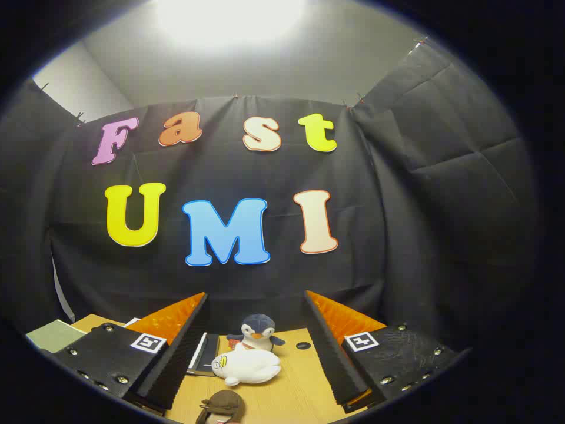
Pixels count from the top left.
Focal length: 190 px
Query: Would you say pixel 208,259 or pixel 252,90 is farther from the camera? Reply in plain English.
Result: I think pixel 252,90.
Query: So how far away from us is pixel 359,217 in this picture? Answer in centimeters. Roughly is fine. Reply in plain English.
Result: It's about 85 centimetres away.
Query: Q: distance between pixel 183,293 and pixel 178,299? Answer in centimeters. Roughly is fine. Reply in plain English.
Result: About 4 centimetres.
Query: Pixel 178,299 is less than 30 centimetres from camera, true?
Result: no
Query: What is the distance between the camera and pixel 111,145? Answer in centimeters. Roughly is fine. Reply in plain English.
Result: Close to 69 centimetres.
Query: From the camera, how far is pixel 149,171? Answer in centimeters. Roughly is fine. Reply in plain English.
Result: 72 centimetres.
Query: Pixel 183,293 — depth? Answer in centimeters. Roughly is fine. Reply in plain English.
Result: I'd say 65 centimetres.
